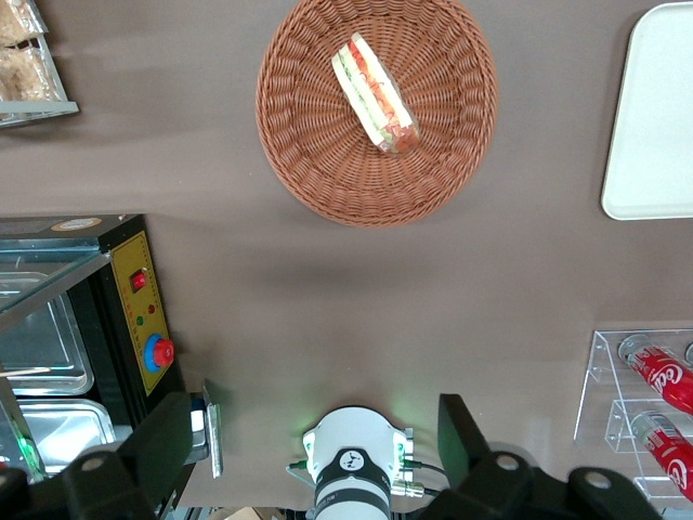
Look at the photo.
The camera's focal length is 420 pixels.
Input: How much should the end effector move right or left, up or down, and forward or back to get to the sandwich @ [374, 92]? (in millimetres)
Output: I'd say 41 mm to the right, 191 mm up and 335 mm forward.
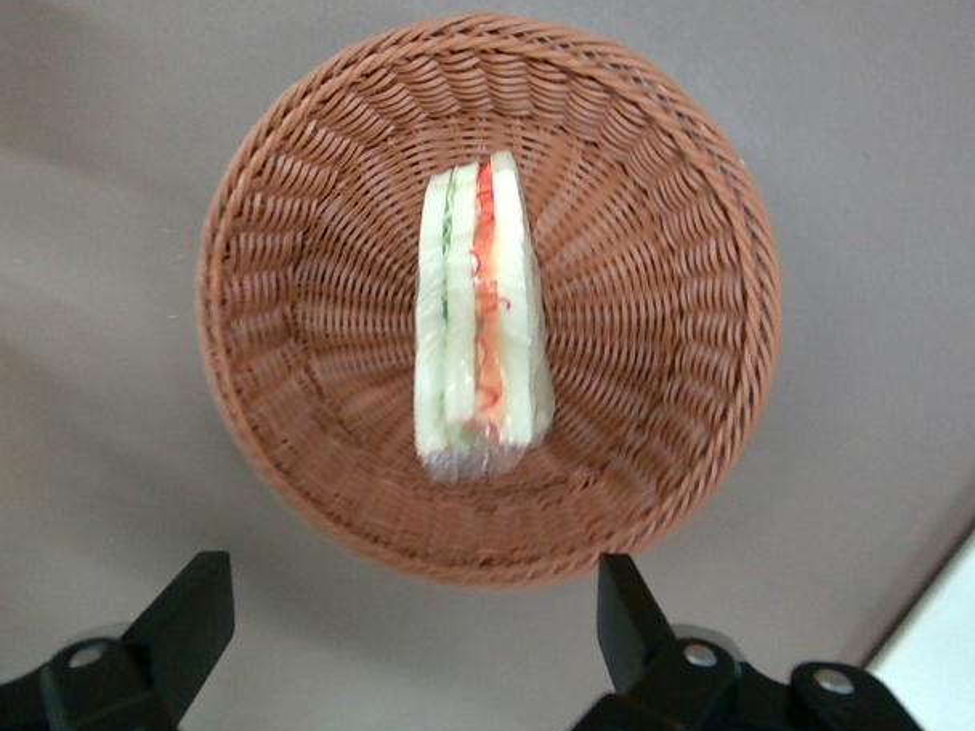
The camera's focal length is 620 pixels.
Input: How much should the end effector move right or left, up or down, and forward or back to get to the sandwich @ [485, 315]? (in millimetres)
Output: I'd say 21 mm to the right, 55 mm up and 111 mm forward.
